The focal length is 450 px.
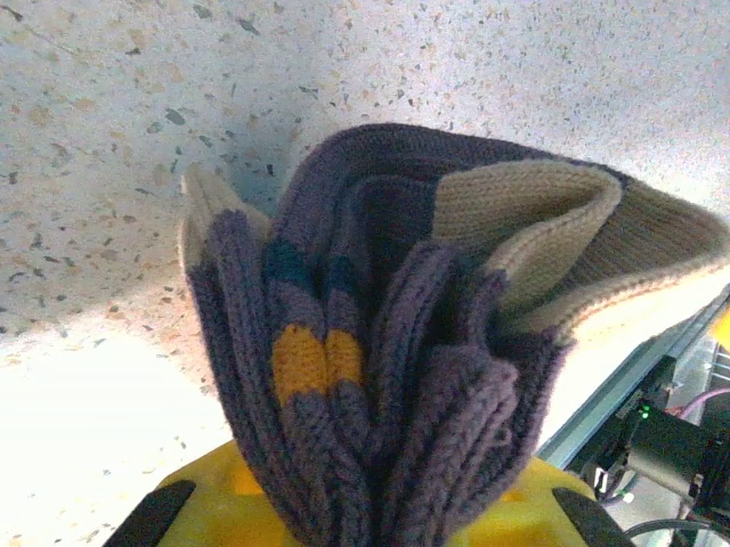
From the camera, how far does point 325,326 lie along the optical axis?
0.065 meters

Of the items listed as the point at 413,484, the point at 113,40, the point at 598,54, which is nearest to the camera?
the point at 413,484

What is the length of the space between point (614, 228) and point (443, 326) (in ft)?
0.109

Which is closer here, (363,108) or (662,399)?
(363,108)

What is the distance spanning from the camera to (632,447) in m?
0.396

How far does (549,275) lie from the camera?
70 mm

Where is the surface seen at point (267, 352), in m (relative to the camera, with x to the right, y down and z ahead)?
(-0.013, 0.011, 0.060)

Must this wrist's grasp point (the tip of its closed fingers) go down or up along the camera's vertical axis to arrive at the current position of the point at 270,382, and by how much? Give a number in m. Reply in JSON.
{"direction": "up", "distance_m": 0.020}

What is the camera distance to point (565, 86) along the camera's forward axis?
0.712 feet

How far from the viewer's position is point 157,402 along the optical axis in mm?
127

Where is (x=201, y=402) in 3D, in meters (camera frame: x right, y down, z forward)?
(-0.050, 0.040, 0.136)

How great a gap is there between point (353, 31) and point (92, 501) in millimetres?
157

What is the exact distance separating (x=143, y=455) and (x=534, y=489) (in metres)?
0.113

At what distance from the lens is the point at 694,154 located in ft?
1.185

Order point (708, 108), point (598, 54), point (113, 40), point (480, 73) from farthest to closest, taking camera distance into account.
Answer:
point (708, 108)
point (598, 54)
point (480, 73)
point (113, 40)

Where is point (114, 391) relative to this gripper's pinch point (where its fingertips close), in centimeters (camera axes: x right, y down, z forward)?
(-6.9, -0.2, 2.5)

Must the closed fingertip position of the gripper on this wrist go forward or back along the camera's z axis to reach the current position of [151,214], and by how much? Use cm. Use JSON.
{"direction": "forward", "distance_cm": 2.0}

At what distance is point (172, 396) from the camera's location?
12.9 centimetres

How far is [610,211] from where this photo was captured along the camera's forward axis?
69mm

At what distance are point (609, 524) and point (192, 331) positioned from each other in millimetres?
110

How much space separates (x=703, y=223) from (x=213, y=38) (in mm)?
113

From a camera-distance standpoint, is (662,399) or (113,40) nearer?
(113,40)

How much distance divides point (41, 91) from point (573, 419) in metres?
0.386

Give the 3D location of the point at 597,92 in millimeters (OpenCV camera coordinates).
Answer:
(126, -98, 239)

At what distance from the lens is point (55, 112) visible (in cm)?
9.5

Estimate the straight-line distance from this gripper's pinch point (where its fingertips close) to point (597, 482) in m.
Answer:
0.420

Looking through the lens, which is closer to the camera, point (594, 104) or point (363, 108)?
point (363, 108)
